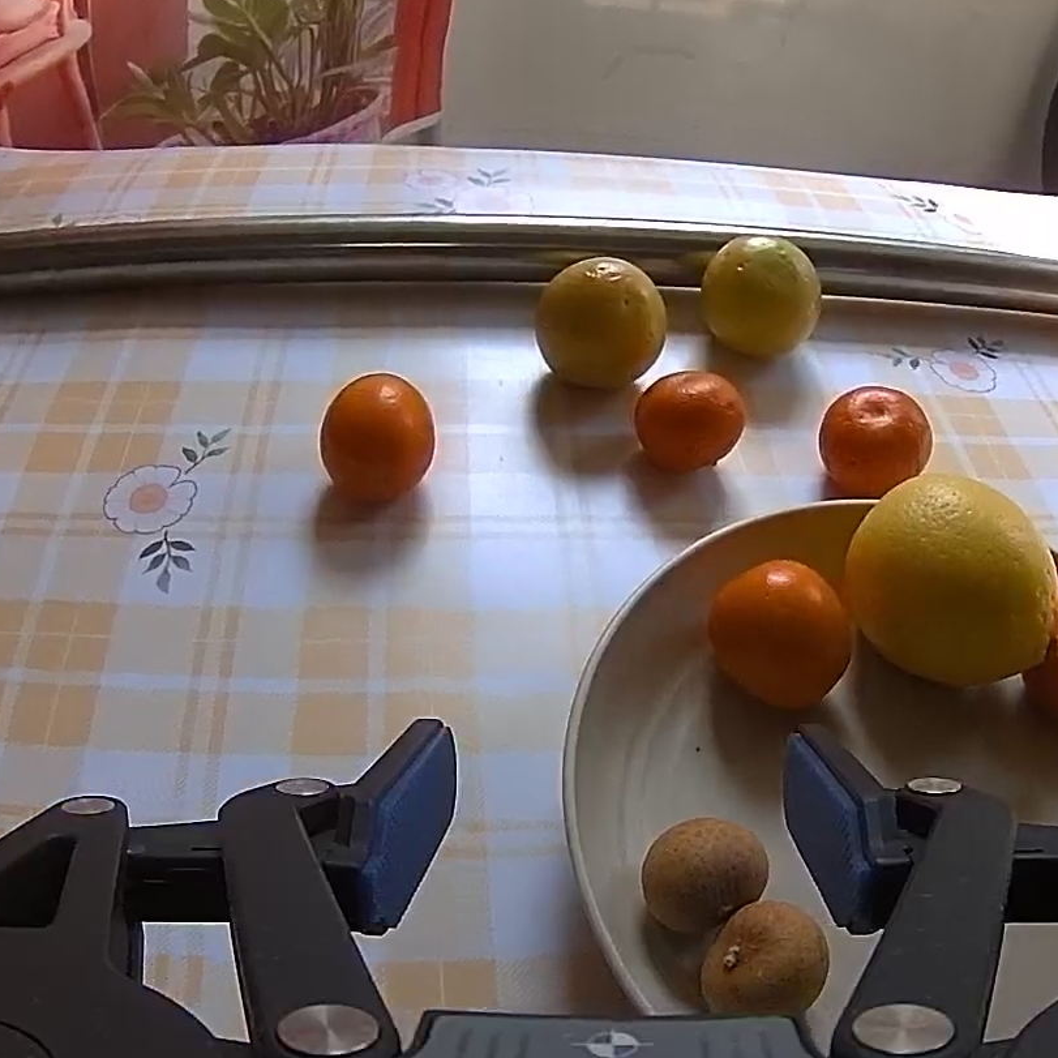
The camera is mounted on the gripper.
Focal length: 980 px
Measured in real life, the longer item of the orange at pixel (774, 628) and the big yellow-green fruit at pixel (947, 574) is the big yellow-green fruit.
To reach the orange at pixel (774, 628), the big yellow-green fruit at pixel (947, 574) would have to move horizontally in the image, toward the left.
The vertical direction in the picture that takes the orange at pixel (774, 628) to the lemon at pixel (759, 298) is up.
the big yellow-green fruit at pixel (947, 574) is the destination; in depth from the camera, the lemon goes closer
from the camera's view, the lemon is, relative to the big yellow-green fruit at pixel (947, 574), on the left.
